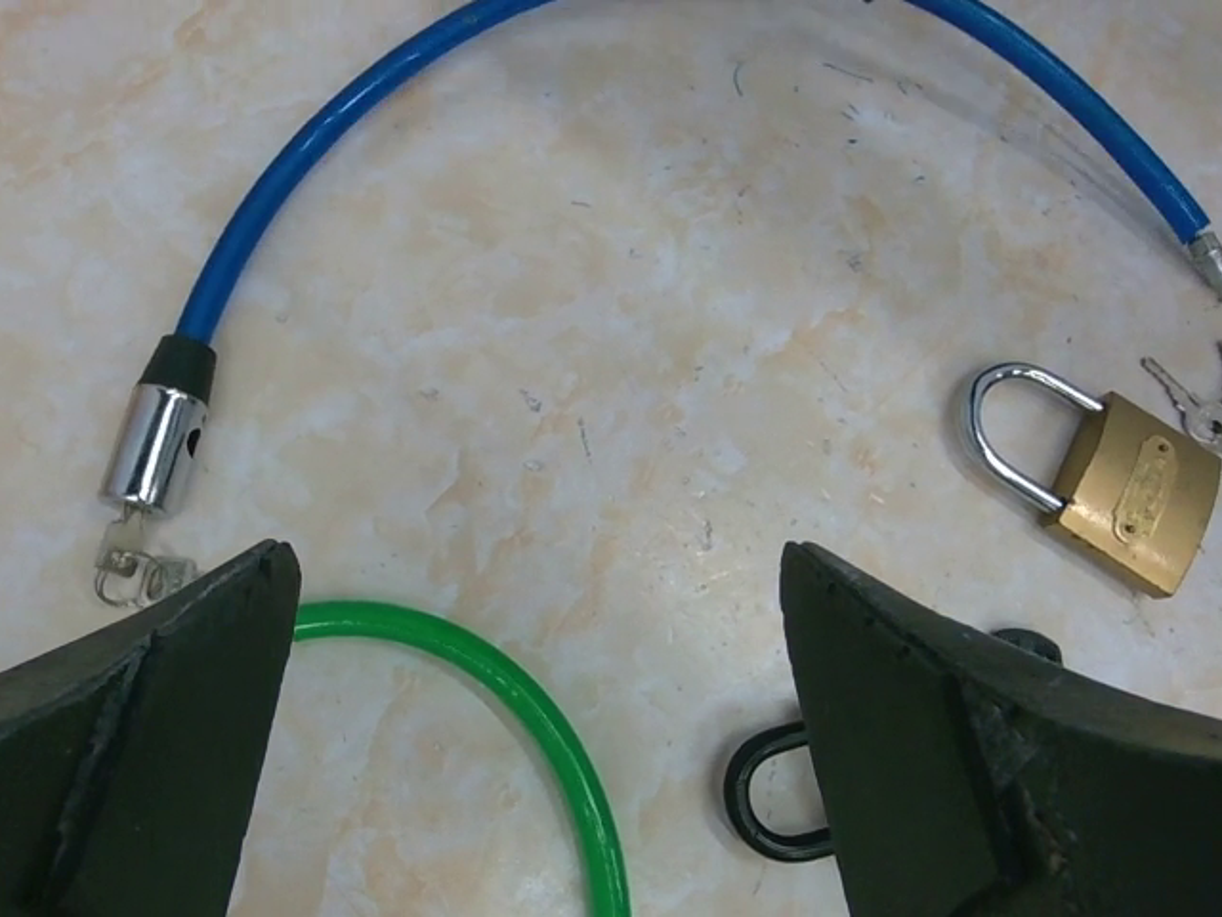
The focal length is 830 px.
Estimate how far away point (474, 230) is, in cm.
33.1
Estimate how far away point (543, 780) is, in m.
0.270
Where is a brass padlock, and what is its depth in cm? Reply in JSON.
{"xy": [1129, 501], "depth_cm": 31.0}
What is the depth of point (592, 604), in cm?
29.0
